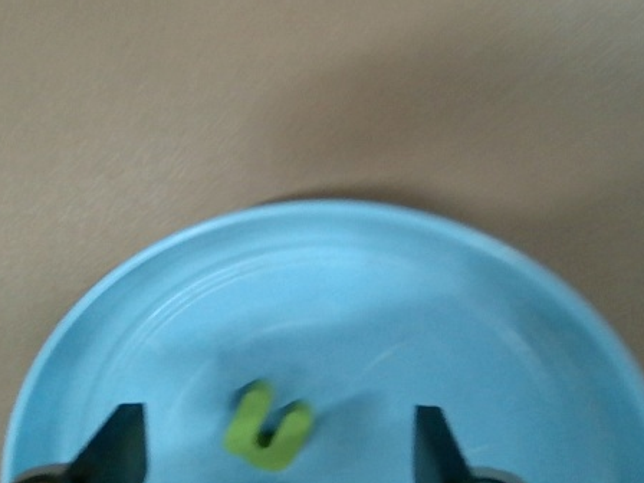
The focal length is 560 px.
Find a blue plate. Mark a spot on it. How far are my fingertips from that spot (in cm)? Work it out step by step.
Where the fingertips would meet: pixel (278, 445), depth ~ 16.4 cm
Blue plate: pixel (374, 311), depth ~ 17.4 cm
Ahead = object depth - fingertip depth = 17.4 - 16.4 = 1.0 cm
Right of the fingertips ~ 2.9 cm
Down from the fingertips ~ -3.8 cm
Total distance = sqrt(ahead**2 + right**2 + down**2) = sqrt(1.0**2 + 2.9**2 + (-3.8)**2) = 4.9 cm
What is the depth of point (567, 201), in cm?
17.1
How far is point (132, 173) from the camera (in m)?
0.179
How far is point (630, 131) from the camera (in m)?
0.166
